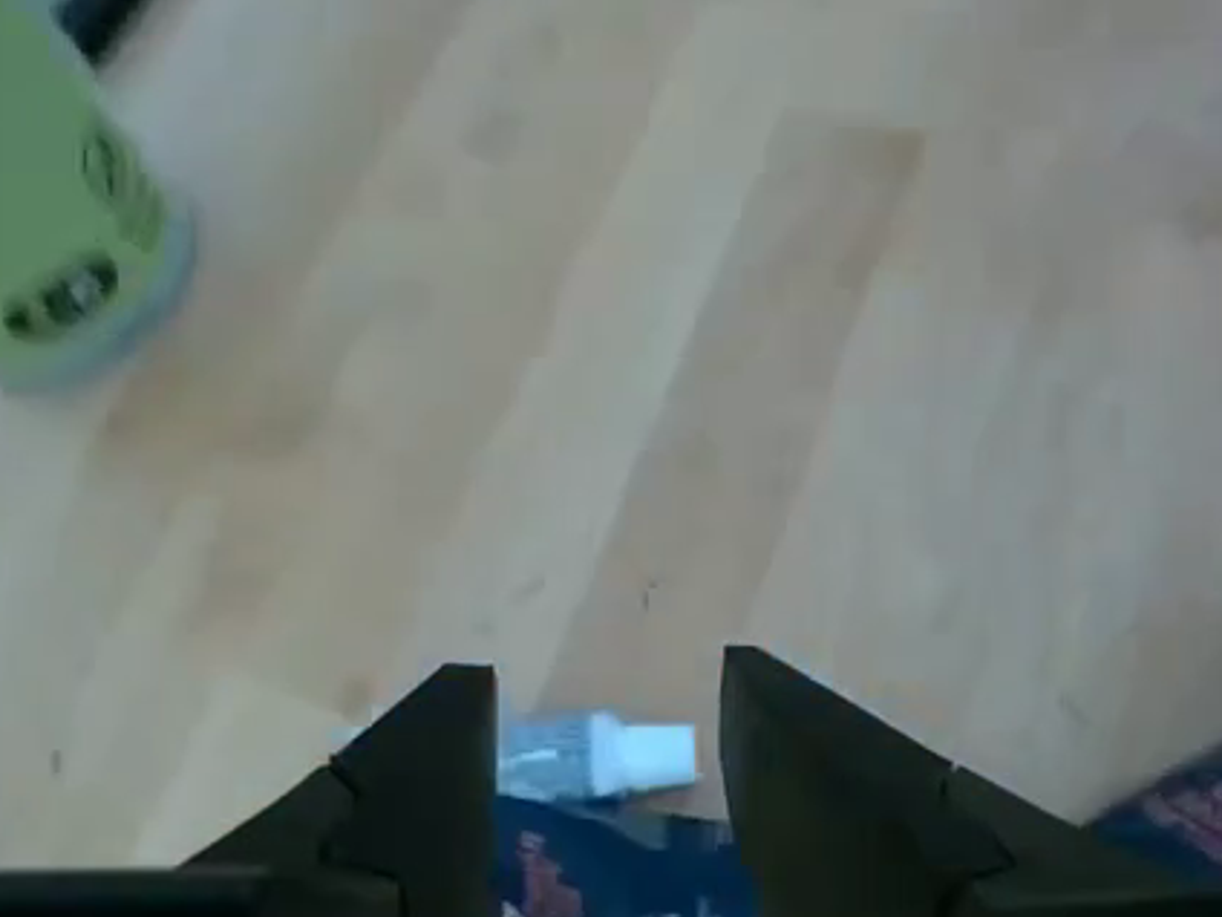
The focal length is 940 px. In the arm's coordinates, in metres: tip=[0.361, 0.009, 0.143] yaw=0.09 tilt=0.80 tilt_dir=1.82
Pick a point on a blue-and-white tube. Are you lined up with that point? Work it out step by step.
Blue-and-white tube: pixel (595, 759)
Spot straight below the gripper: (649, 825)
Offset right in the picture ≈ -0.013 m
Offset up in the picture ≈ 0.017 m
Picture right, in the arm's axes = (cos(yaw), sin(yaw)) = (cos(0.09), sin(0.09)) = (0.996, 0.090)
Picture up, in the arm's axes = (-sin(yaw), cos(yaw)) = (-0.090, 0.996)
Move = offset right * picture right + offset up * picture up = -0.013 * (0.996, 0.090) + 0.017 * (-0.090, 0.996) = (-0.014, 0.016) m
Target = tip + move = (0.361, 0.009) + (-0.014, 0.016) = (0.347, 0.025) m
Length of the move = sqrt((-0.014)^2 + 0.016^2) = 0.021 m
Lined up (within 0.02 m)? 0.021 >= 0.02, so no
